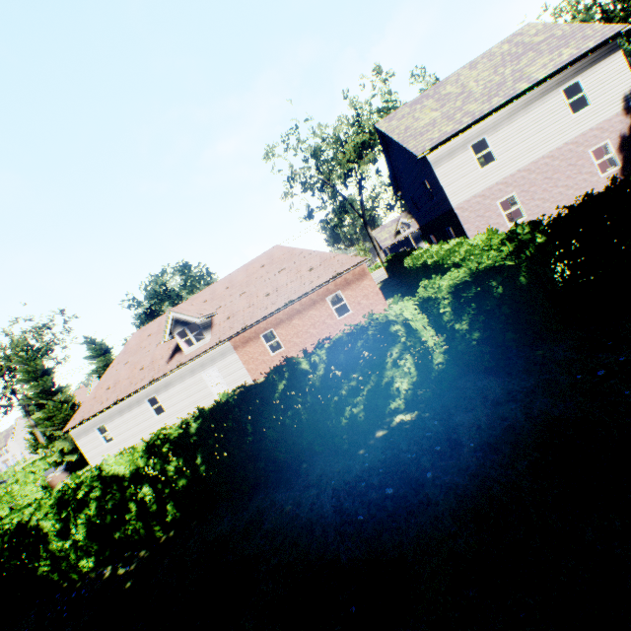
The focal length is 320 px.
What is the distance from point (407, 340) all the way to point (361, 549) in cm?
377

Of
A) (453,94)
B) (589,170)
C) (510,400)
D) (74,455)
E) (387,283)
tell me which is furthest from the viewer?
(387,283)

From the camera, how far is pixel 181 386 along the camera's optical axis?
2209 cm

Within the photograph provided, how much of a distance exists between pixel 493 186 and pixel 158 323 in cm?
2599

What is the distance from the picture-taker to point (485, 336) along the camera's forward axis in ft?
21.6

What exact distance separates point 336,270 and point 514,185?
10789 millimetres

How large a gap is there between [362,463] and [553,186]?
19.1m

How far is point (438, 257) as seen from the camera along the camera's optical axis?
39.6 feet

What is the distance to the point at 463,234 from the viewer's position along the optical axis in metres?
18.5

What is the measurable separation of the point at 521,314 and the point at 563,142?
16615mm

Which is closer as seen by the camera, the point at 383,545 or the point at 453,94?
the point at 383,545

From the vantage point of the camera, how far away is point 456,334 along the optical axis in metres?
6.80

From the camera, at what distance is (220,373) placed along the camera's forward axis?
21.5 metres

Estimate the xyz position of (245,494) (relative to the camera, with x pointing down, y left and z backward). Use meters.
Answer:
(4.26, 1.66, -7.52)

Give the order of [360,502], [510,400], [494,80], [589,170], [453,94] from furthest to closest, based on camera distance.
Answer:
[453,94] > [494,80] > [589,170] > [510,400] > [360,502]

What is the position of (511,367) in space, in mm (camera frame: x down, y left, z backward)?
(1074, -4061, -6547)

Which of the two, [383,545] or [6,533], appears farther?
[6,533]

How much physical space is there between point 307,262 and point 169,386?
513 inches

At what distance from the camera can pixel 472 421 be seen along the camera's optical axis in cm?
561

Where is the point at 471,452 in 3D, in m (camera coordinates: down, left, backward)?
(2.14, -2.45, -4.94)

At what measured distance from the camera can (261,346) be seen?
68.3ft

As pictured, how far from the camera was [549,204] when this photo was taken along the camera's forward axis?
17.3 metres

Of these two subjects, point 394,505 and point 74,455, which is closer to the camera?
point 394,505
